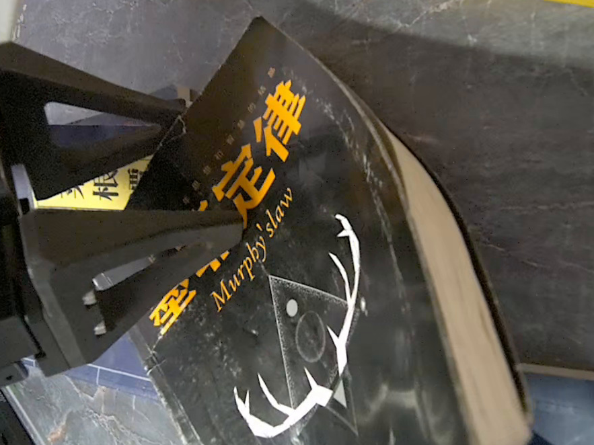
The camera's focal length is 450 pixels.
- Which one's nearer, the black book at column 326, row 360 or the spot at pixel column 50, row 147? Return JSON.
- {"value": "black book at column 326, row 360"}
